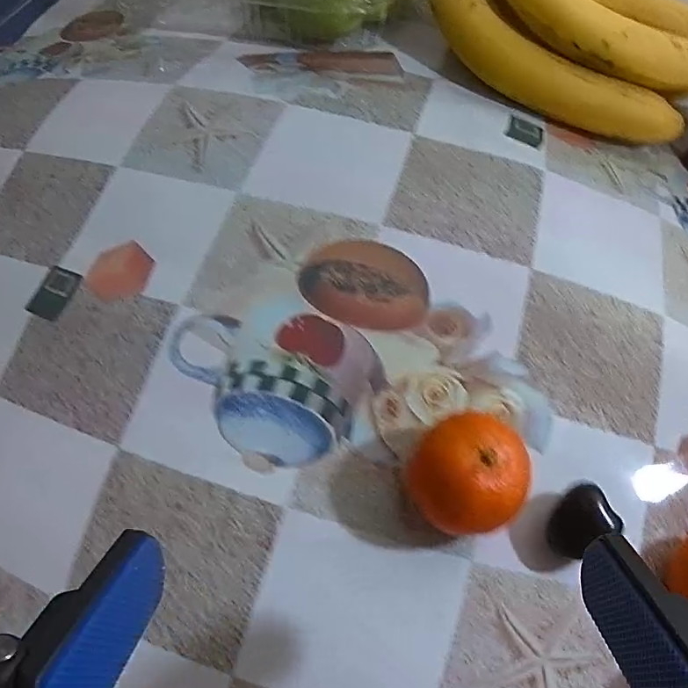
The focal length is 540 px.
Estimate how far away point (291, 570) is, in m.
0.170
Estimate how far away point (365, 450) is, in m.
0.188
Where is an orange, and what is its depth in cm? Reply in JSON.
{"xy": [468, 474], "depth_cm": 15.4}
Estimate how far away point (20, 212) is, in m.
0.217
